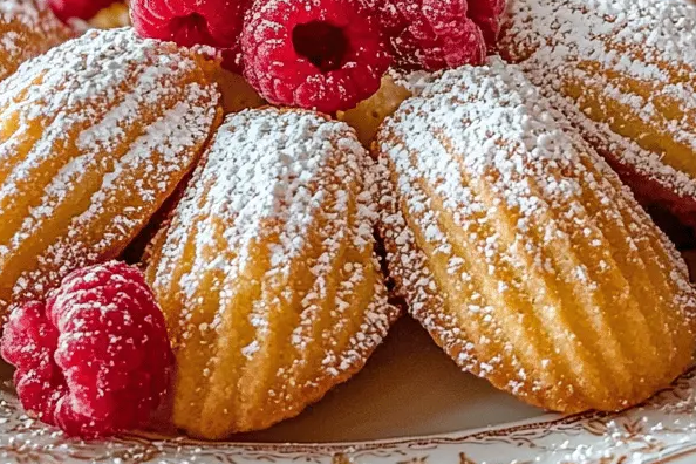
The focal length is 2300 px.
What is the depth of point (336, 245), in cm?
33.7
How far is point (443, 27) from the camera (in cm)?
35.2
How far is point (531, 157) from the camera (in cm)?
34.1
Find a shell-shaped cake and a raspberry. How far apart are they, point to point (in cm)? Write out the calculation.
Shell-shaped cake: at (33, 185), depth ≈ 34.2 cm
Raspberry: at (91, 353), depth ≈ 31.8 cm
Difference in the image plane ≈ 2.4 cm
Depth difference = 34.2 − 31.8 = 2.4 cm
Straight-line distance = √(difference in the image plane² + depth difference²) = √(2.4² + 2.4²) = 3.4 cm
